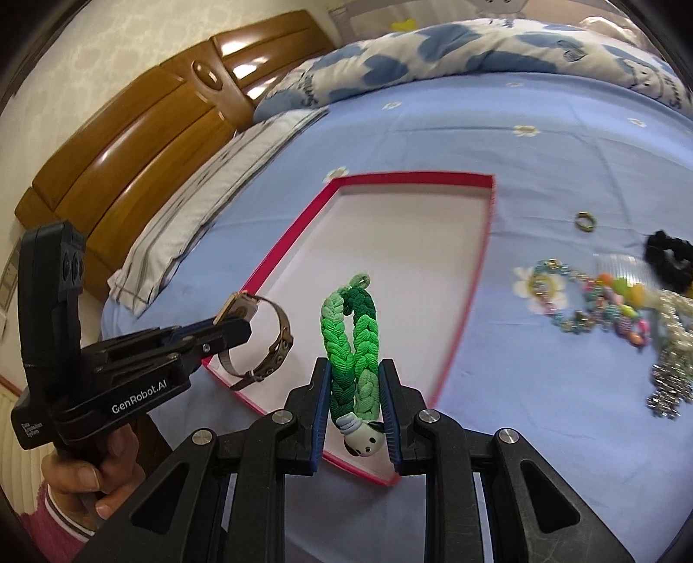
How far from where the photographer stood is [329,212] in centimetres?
34.2

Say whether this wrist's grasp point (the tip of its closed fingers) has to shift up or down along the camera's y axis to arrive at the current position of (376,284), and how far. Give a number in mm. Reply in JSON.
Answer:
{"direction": "up", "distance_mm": 48}

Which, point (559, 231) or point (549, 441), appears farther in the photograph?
point (559, 231)

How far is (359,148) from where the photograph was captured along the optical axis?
43.0 cm

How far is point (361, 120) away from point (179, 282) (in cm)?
52.6

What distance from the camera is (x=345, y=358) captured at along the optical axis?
0.122 meters

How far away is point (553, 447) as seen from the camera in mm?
107

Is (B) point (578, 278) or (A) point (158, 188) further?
(A) point (158, 188)

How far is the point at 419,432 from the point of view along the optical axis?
0.071 m

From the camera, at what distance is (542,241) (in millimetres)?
194

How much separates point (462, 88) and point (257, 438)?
74.7 cm

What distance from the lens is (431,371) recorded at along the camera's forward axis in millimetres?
172

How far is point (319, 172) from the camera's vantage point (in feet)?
1.418

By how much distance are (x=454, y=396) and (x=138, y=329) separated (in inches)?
20.66

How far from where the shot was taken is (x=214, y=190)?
523mm

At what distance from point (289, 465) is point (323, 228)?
0.968ft

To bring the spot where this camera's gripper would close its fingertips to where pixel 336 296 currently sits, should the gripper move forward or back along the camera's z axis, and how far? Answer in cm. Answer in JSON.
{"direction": "forward", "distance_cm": 2.1}

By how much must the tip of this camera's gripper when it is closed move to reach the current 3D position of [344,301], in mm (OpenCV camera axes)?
(-5, -34, 19)

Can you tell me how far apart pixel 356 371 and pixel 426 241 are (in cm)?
17.1

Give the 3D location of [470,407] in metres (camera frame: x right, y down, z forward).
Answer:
(0.075, 0.070, 0.148)

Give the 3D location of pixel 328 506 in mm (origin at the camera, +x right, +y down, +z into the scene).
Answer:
(-16, 140, 138)

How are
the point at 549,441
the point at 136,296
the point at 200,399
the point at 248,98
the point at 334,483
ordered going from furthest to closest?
1. the point at 248,98
2. the point at 136,296
3. the point at 200,399
4. the point at 334,483
5. the point at 549,441

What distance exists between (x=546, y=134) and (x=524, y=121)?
0.208ft

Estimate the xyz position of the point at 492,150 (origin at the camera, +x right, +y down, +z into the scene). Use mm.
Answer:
(194, -202, 291)

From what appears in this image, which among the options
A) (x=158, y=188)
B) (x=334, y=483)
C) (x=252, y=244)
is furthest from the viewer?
(x=158, y=188)

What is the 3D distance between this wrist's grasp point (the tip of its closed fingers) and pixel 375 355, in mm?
14

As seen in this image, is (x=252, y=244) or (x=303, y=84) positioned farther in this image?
(x=303, y=84)
